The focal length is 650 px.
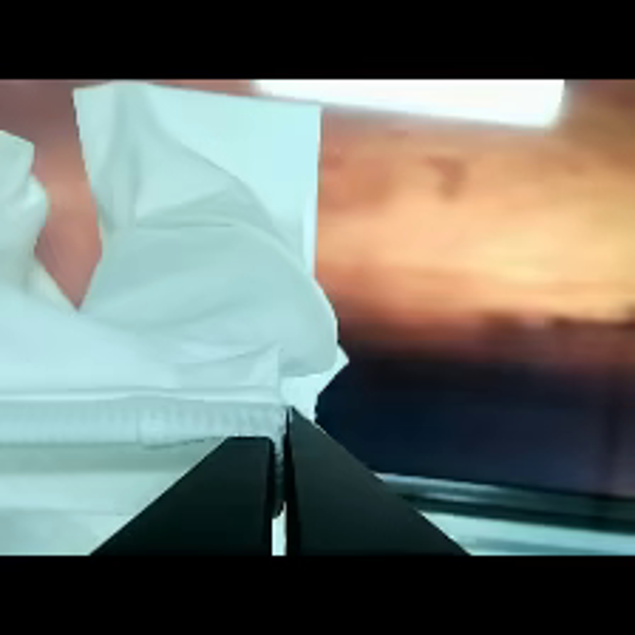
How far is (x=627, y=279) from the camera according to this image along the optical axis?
0.48m

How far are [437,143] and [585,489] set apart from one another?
28.1 cm

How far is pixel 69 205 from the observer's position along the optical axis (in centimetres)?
46.5

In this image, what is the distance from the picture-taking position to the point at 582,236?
1.579ft

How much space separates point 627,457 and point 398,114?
1.010 feet

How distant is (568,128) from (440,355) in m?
0.19

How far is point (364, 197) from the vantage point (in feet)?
1.55

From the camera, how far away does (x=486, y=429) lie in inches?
19.14

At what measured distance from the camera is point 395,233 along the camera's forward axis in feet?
1.56

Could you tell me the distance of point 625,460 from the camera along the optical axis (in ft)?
1.61

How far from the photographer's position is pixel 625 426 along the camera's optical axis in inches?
19.27

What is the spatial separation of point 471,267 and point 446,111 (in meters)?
0.12

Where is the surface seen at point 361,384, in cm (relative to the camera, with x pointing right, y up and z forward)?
(6.4, -2.5, 48.1)

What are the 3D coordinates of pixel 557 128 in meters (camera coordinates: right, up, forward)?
(0.206, 0.162, 0.477)

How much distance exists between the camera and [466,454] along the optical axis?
487mm

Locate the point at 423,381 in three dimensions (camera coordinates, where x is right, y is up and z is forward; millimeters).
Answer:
(110, -23, 482)

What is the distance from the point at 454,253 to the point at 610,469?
0.661 ft
